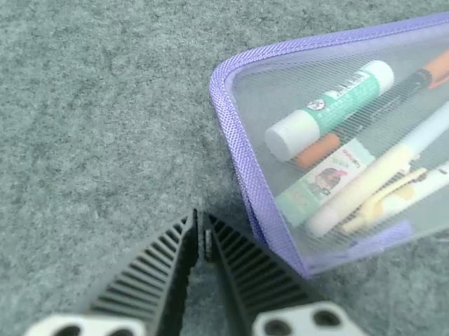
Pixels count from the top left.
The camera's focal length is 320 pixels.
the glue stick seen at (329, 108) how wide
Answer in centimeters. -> 2.0
